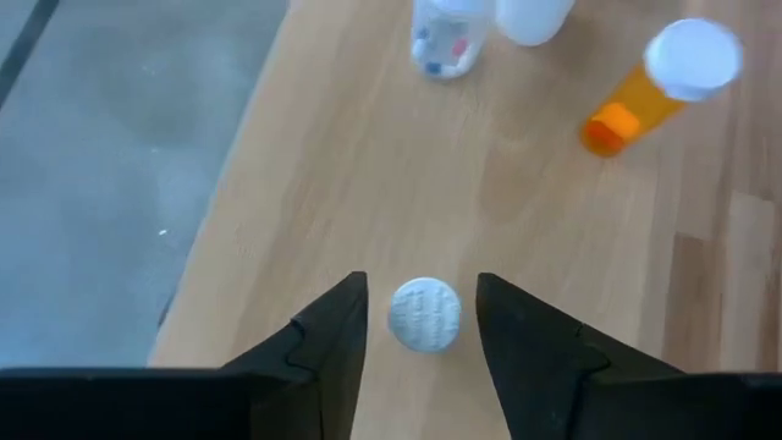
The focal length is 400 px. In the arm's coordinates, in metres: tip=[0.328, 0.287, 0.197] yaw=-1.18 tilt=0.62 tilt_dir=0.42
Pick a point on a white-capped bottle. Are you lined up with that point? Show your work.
White-capped bottle: pixel (425, 314)
Where the gripper would land if lowered straight down: (430, 292)
Gap right in the image: about -0.003 m
Gap up in the image: about -0.006 m
Image right, in the arm's axes = (cos(yaw), sin(yaw)) = (cos(-1.18), sin(-1.18)) = (0.381, -0.925)
Image up, in the arm's axes = (-sin(yaw), cos(yaw)) = (0.925, 0.381)
Move = gap right * image right + gap up * image up = -0.003 * (0.381, -0.925) + (-0.006) * (0.925, 0.381) = (-0.007, 0.000) m
Goal = tip + move = (0.328, 0.287) + (-0.007, 0.000) = (0.321, 0.287) m
Distance to move = sqrt((-0.007)^2 + 0.000^2) = 0.007 m
Lined up (within 0.02 m)? 0.007 < 0.02, so yes
